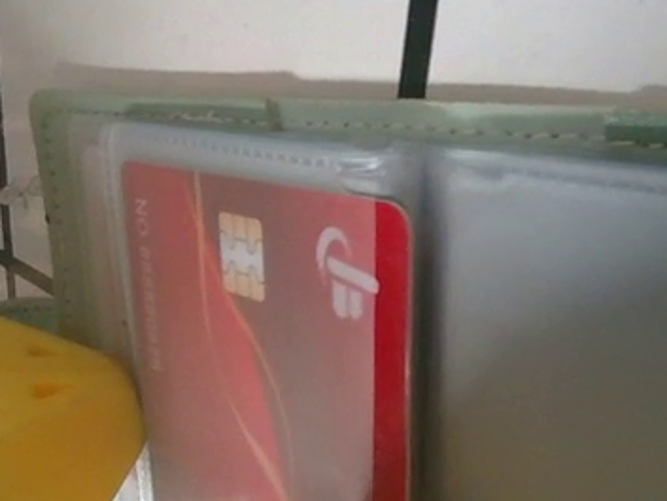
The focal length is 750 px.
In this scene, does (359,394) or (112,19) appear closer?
(359,394)

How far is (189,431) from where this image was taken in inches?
4.69

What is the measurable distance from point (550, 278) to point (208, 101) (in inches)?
2.29

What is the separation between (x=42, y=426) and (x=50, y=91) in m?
0.063

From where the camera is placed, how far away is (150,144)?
113 mm

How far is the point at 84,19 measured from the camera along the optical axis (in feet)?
0.417

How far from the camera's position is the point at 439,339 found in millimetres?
85

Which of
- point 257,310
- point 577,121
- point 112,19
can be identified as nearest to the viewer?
point 577,121

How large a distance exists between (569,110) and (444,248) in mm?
19

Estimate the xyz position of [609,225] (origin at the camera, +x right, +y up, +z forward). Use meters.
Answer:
(0.026, 0.002, 0.070)

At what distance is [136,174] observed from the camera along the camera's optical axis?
0.383 feet

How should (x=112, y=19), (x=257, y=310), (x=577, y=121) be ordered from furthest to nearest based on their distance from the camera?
1. (x=112, y=19)
2. (x=257, y=310)
3. (x=577, y=121)

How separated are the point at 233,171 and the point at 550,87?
43 mm

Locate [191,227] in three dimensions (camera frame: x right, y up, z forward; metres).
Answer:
(-0.020, 0.003, 0.109)

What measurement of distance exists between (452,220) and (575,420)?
0.025 metres

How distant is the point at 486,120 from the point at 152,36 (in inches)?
2.34

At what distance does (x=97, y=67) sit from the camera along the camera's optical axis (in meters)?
0.127

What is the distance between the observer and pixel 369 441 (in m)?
0.091

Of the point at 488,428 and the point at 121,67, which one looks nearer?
the point at 488,428

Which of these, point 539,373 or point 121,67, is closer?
point 539,373

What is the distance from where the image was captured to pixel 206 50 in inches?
4.28

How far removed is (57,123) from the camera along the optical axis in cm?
13.4

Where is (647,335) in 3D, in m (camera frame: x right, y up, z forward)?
(0.030, -0.008, 0.069)
